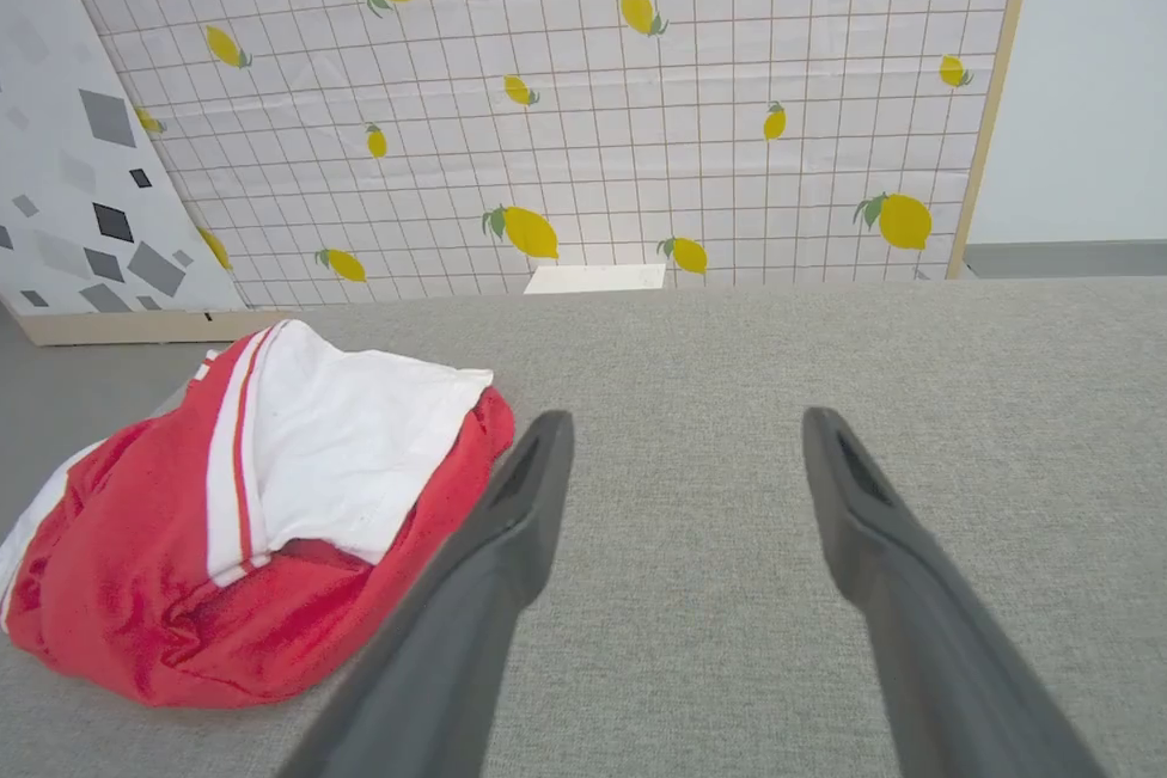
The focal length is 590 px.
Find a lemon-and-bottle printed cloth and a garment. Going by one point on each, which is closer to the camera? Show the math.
Lemon-and-bottle printed cloth: pixel (429, 134), depth ≈ 89.0 cm
Garment: pixel (227, 537), depth ≈ 22.6 cm
Compare the depths: 22.6 < 89.0
Closer: garment
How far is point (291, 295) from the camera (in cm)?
108.2
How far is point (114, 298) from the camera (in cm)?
112.7
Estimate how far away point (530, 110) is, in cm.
85.7
